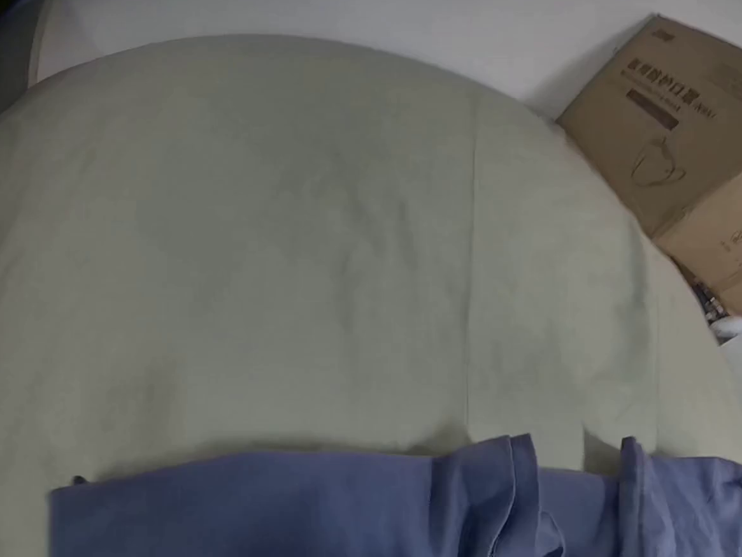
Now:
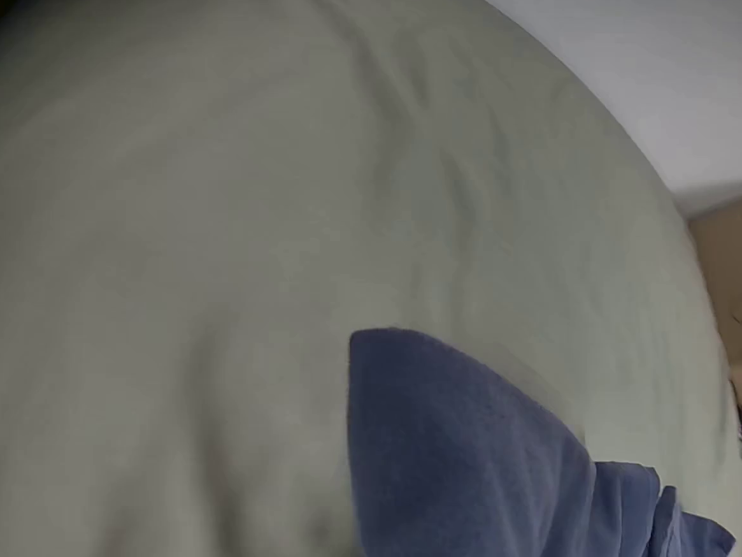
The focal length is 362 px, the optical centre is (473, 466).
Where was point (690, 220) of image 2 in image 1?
[556, 118]
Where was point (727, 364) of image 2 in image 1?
[648, 238]
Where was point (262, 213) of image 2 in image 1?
out of view
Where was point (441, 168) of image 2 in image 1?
out of view
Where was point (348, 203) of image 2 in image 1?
out of view
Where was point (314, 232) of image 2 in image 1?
out of view
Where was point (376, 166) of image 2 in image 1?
out of view
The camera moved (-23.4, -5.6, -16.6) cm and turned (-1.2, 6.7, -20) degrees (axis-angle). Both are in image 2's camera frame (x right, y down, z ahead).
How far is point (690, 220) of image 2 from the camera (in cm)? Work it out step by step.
Same point in image 1: (556, 118)
Lens distortion: too large to triangulate
Depth ≈ 88.1 cm
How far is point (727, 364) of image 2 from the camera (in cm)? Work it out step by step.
Same point in image 1: (648, 238)
Lens distortion: too large to triangulate
Depth ≈ 74.0 cm
